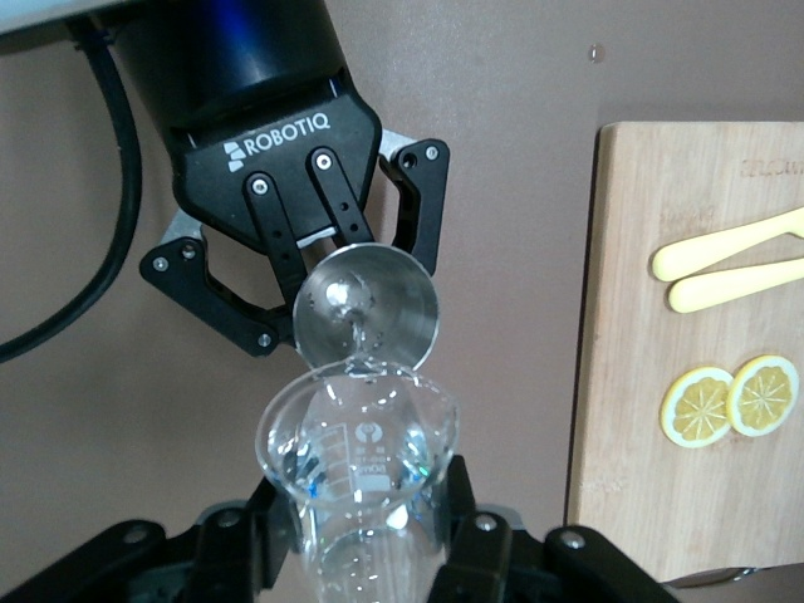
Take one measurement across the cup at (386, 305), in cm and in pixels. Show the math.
Actual size ≈ 4.7 cm
Edge pixels: (294, 304), (437, 306)
Apparent size = √((437 − 294)² + (306 − 304)²) = 143 px
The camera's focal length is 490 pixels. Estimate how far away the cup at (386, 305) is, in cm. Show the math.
Distance from the camera = focal length × actual size / apparent size = 490 × 4.7 / 143 = 16.1 cm
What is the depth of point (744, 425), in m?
0.326
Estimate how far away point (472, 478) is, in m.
0.334
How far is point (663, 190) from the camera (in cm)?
28.0
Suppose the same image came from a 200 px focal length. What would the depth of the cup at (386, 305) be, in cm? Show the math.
Distance from the camera = focal length × actual size / apparent size = 200 × 4.7 / 143 = 6.6 cm
